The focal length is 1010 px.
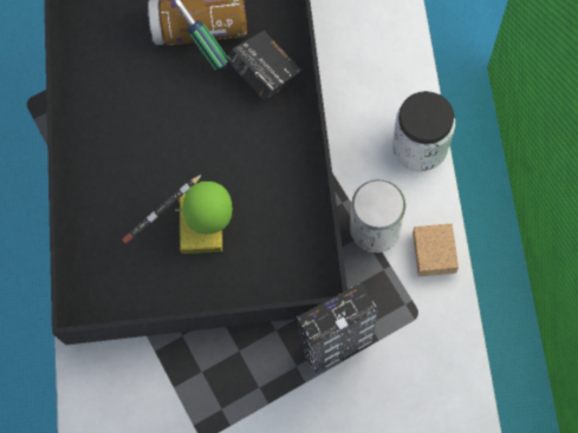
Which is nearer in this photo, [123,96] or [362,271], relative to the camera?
[362,271]

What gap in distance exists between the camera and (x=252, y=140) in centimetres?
151.8

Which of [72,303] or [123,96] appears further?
[123,96]

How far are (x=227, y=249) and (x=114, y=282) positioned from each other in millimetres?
169

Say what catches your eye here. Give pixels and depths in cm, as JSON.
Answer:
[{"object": "can", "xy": [377, 215], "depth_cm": 135.8}, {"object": "jar", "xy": [423, 131], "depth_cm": 139.3}, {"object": "box", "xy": [435, 249], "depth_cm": 142.3}]

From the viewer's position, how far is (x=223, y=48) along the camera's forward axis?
1571mm

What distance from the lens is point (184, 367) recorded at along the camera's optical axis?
4.635 feet

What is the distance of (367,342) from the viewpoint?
1.40 metres

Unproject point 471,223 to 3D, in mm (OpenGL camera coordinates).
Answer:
(407, -16, -2252)

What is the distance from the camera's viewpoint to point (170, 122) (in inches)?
60.37

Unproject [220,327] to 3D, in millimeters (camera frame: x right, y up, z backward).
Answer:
(-97, -157, -1427)

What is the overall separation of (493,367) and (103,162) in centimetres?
103.3

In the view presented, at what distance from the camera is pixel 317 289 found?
1438 millimetres

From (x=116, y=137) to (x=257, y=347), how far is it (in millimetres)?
389

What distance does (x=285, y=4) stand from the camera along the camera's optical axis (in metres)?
1.59

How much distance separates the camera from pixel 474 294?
1431 mm

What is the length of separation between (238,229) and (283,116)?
0.19 metres
